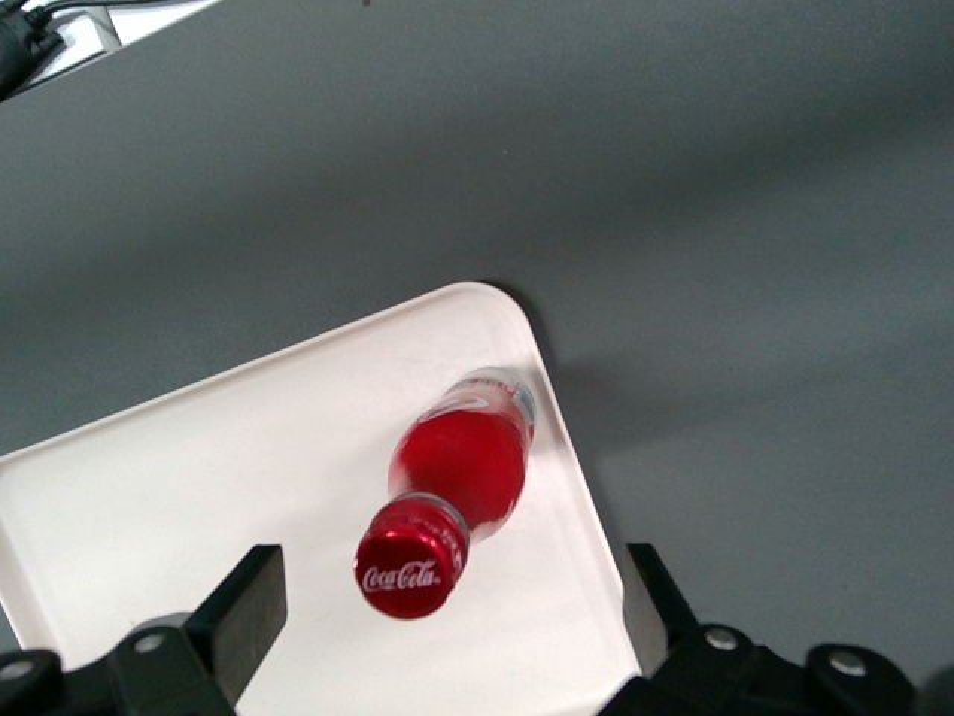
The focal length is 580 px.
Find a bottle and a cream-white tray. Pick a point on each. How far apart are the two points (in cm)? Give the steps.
Bottle: at (458, 463), depth ≈ 20.9 cm
Cream-white tray: at (130, 510), depth ≈ 34.8 cm
Gap across the image ≈ 21.4 cm
Depth gap = 34.8 - 20.9 = 13.9 cm
Total distance = √(gap across the image² + depth gap²) = √(21.4² + 13.9²) = 25.5 cm
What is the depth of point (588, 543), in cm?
32.5
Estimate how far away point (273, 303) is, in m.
0.327
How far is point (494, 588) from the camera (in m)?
0.333
